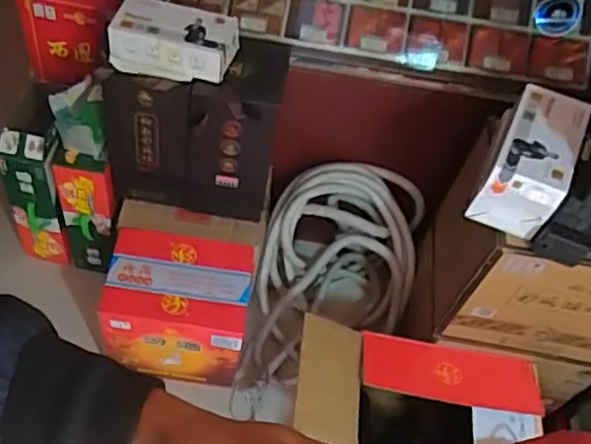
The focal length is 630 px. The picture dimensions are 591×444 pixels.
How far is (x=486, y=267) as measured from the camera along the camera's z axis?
1.204 m

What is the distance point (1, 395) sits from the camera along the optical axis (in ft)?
0.954

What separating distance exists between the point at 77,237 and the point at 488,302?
3.213ft

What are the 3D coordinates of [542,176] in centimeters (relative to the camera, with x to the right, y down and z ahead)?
(38.3, -6.3, 110.5)

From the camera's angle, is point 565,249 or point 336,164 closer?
point 565,249

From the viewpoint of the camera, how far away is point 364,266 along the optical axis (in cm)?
178.8

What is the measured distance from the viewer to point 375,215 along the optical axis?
5.404 ft

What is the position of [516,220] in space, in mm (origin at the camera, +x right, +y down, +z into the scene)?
(363, 7, 1149)

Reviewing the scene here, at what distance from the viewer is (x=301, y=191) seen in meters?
1.580

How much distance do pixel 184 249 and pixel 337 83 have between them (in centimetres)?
49.3

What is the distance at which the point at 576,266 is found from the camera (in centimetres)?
116.0

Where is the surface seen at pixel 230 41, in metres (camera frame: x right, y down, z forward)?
(-0.132, -0.335, 1.268)

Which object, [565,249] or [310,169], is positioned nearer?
[565,249]

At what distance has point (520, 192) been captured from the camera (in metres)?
1.096

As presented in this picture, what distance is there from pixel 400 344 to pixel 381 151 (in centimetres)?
48.8

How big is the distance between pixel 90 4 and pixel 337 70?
1.778 feet

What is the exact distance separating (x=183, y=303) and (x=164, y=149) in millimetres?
334

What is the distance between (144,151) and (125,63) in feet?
0.624

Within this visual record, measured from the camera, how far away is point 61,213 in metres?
1.510

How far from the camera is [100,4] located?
4.513ft
